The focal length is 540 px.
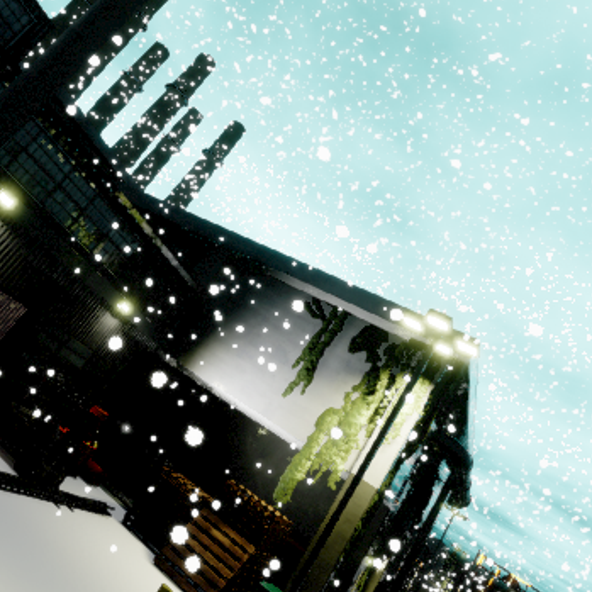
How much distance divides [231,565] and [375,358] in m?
8.34

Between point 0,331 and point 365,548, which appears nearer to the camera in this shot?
point 0,331

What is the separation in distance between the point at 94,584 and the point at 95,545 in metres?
2.37

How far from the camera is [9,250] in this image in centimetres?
1414

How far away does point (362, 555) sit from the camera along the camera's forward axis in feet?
65.7

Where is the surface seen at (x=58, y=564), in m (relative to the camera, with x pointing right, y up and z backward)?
(-4.58, -5.13, -10.51)

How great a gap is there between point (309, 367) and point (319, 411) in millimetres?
1660

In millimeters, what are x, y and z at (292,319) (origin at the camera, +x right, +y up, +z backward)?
(-167, -895, -21316)

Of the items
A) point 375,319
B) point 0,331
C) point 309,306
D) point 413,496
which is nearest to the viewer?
point 0,331

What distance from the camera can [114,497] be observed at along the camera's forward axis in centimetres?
1893

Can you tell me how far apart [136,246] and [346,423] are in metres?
9.27

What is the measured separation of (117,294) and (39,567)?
31.8 ft

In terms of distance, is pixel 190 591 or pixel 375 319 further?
pixel 375 319

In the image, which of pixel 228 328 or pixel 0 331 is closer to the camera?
pixel 0 331

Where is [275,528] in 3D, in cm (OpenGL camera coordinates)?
(-61, -663, -1586)

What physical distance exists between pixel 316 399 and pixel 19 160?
39.9 feet

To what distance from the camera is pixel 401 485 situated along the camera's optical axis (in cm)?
2386

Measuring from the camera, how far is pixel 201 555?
14808 millimetres

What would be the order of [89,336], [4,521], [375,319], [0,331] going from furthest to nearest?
[375,319], [89,336], [0,331], [4,521]

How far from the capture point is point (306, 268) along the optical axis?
69.2 ft

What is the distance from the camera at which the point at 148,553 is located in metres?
15.3

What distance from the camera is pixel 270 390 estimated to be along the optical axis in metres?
20.1

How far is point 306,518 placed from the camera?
2158cm
